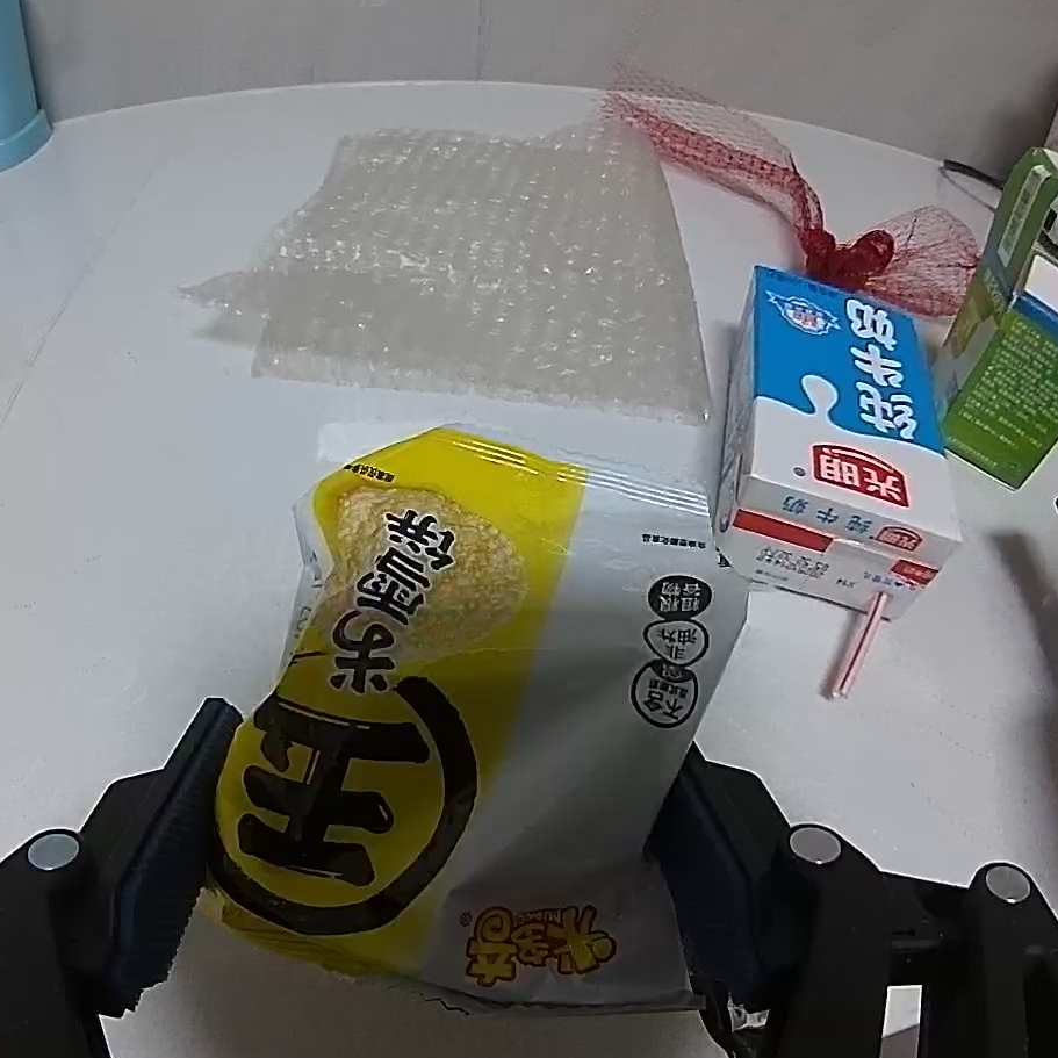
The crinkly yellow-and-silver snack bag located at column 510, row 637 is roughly 2.3in across.
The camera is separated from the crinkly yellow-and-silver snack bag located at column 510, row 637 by 3.9in.
